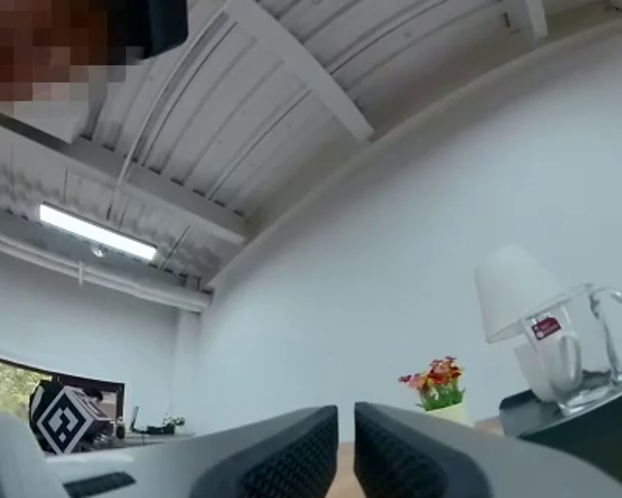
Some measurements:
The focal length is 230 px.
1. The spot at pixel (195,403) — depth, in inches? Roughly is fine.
about 100 inches
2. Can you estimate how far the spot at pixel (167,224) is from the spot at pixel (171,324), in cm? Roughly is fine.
about 162 centimetres
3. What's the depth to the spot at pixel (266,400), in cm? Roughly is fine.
about 169 centimetres
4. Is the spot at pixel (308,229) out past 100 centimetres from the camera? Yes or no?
yes
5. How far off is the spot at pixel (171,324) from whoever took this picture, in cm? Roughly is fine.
about 332 centimetres
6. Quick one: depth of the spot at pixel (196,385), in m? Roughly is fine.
about 2.67 metres
